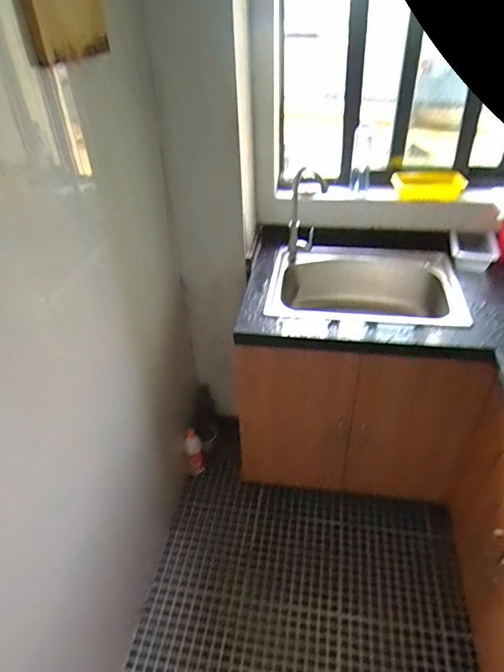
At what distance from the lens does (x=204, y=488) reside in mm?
1665

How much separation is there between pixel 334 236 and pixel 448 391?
581 millimetres

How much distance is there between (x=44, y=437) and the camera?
93.0 centimetres

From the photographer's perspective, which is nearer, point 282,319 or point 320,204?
point 282,319

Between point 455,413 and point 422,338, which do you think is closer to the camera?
point 422,338

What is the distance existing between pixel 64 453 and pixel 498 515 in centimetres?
98.8

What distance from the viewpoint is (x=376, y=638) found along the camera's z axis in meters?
1.290

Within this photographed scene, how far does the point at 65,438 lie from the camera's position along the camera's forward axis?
3.306 ft

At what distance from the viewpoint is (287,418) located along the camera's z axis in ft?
4.663

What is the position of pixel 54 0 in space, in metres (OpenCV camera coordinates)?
(-0.301, -0.509, 0.697)

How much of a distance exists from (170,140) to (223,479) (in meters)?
1.143

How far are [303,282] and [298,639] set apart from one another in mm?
1057

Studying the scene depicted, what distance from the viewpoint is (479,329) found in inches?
44.87

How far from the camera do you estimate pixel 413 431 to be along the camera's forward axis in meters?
1.333

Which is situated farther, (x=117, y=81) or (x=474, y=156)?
(x=474, y=156)

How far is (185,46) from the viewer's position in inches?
41.72

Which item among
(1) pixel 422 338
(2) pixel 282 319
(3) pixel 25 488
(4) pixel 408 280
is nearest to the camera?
(3) pixel 25 488

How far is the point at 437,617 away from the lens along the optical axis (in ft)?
4.336

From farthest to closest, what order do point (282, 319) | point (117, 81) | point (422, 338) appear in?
1. point (282, 319)
2. point (422, 338)
3. point (117, 81)

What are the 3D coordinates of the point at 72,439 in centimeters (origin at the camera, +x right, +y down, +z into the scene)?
(-40.6, 23.4, 103.6)

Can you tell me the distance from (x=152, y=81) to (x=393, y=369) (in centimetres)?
91.6

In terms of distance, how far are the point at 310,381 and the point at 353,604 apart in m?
0.691

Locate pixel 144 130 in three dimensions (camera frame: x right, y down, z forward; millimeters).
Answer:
(-258, -491, 1098)
